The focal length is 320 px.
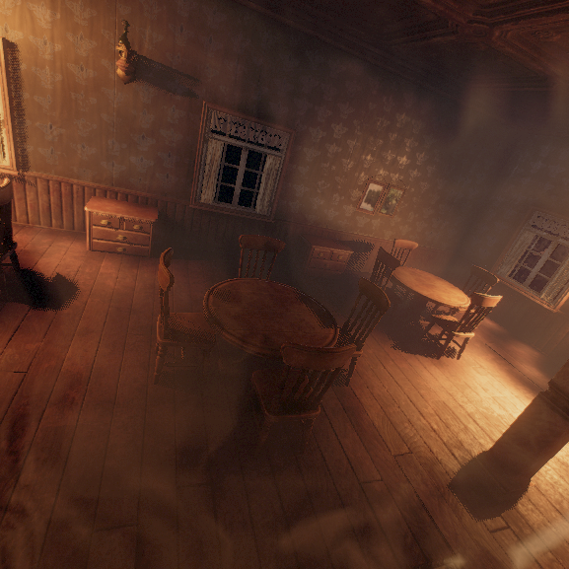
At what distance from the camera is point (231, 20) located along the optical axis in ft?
15.3

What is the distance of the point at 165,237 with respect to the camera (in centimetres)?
581

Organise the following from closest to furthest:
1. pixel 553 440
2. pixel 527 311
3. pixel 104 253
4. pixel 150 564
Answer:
pixel 150 564, pixel 553 440, pixel 104 253, pixel 527 311

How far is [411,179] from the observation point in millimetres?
6798

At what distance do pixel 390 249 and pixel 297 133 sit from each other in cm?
346

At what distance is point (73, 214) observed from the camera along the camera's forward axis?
205 inches

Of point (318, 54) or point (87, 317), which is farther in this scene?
point (318, 54)

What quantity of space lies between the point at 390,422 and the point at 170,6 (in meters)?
5.98

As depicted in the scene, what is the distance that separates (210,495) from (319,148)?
5.56 meters

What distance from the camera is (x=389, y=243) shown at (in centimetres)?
740

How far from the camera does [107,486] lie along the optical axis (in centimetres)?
213

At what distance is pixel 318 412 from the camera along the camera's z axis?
2546mm

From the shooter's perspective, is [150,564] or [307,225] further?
[307,225]

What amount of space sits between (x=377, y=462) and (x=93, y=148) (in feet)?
18.6

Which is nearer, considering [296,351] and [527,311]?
[296,351]

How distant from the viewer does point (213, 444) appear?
262cm

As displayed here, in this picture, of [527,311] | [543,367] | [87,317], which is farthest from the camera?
[527,311]

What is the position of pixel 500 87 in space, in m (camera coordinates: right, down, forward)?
(3.53, -3.21, 5.27)

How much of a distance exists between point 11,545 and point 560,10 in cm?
563

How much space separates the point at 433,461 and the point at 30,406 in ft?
12.0

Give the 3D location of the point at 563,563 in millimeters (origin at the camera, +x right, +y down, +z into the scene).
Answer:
(2294, 2297, 2497)

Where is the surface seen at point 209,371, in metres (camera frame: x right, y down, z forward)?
(-0.80, 0.94, 3.35)

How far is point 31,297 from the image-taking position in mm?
3634
